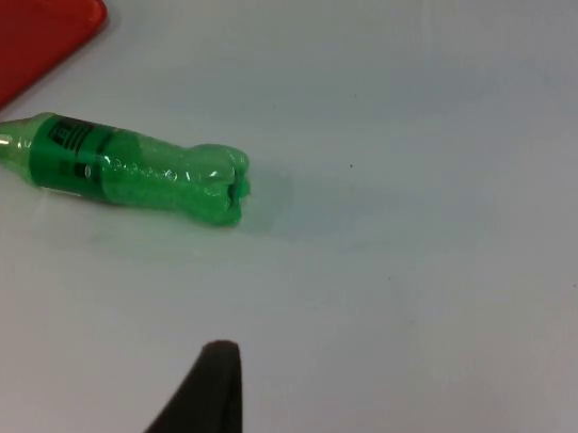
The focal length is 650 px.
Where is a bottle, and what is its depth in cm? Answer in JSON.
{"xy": [113, 165], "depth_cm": 46.7}
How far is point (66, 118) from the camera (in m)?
0.497
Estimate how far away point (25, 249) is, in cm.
48.7
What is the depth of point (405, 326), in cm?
43.1
